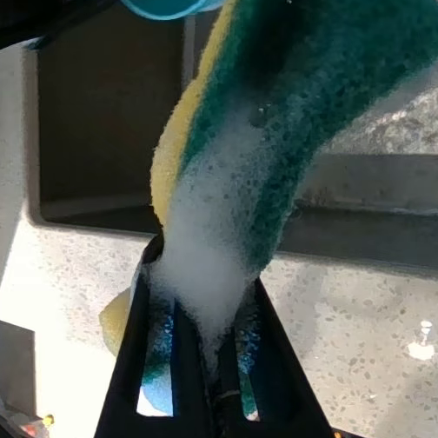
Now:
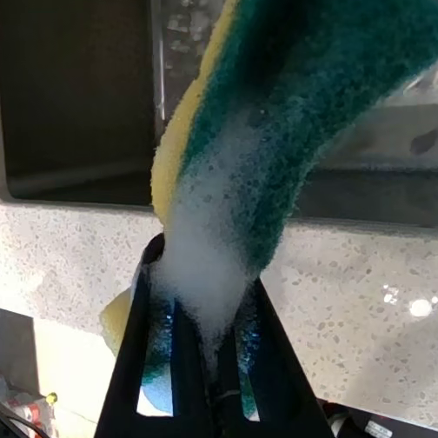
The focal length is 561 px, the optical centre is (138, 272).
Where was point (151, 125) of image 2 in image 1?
hidden
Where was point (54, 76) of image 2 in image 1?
[91, 107]
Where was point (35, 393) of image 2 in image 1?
[31, 414]
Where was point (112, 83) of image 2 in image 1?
[145, 116]
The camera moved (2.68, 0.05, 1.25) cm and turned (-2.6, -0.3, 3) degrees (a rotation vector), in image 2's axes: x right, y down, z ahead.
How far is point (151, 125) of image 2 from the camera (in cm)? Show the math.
Match in image 1: hidden, so can't triangulate
Estimated depth ≈ 60.5 cm
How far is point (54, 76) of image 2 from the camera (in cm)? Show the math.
Match in image 1: (91, 107)
Lens distortion: small
With the camera's turn undone = (91, 107) rotated by (2.6, 0.3, -3) degrees = (84, 82)
Parallax in x = 84 - 54 = 30 px
Pixels from centre = 84 - 138 = -54 px
Depth = (focal length * move right - pixels from centre * move ahead) / parallax = (561 * 2.68 - (-54) * 1.25) / 30 = (1503.48 - (-67.5)) / 30 = 1570.98 / 30 = 52.4 cm
